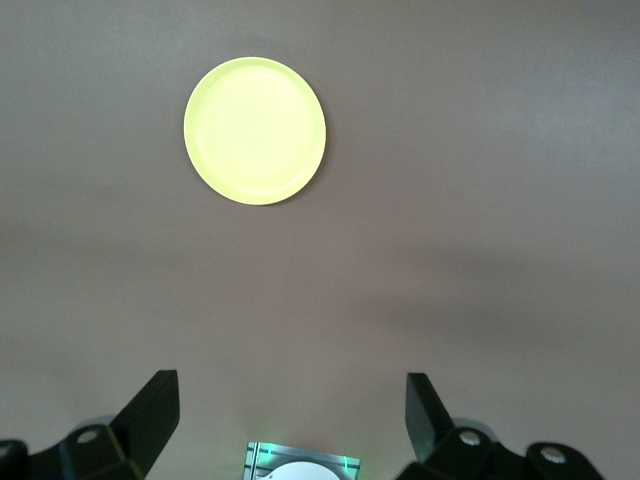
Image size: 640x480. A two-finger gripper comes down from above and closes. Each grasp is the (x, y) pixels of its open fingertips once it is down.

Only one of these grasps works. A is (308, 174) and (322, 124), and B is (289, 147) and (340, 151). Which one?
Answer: B

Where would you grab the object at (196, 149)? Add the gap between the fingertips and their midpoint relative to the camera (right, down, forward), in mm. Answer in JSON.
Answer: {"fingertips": [[254, 183], [254, 210]], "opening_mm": 37, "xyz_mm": [-94, -61, 534]}

